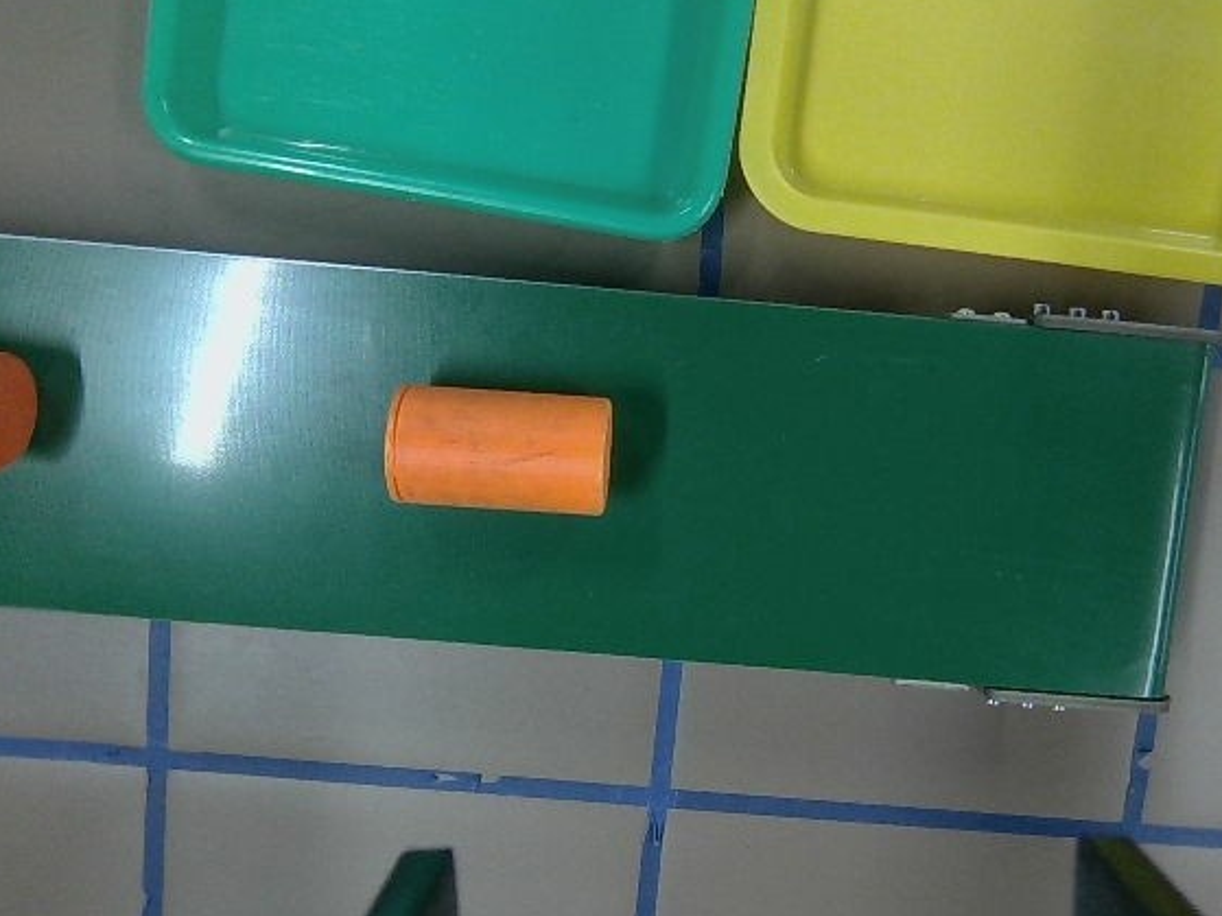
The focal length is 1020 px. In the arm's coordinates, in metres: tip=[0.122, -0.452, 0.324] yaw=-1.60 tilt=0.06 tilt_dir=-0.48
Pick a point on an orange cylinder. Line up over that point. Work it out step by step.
Orange cylinder: pixel (488, 449)
Going straight down, the gripper lands at: (700, 600)
Offset right in the image ≈ -0.079 m
Offset up in the image ≈ 0.064 m
Image right, in the arm's axes = (cos(yaw), sin(yaw)) = (cos(-1.60), sin(-1.60)) = (-0.029, -1.000)
Image up, in the arm's axes = (-sin(yaw), cos(yaw)) = (1.000, -0.029)
Move = offset right × image right + offset up × image up = -0.079 × (-0.029, -1.000) + 0.064 × (1.000, -0.029) = (0.066, 0.077) m
New position = tip + move = (0.122, -0.452) + (0.066, 0.077) = (0.188, -0.375) m
Distance to move = √(0.066² + 0.077²) = 0.101 m
Lined up before moving (within 0.02 m)? 0.101 ≥ 0.02, so no
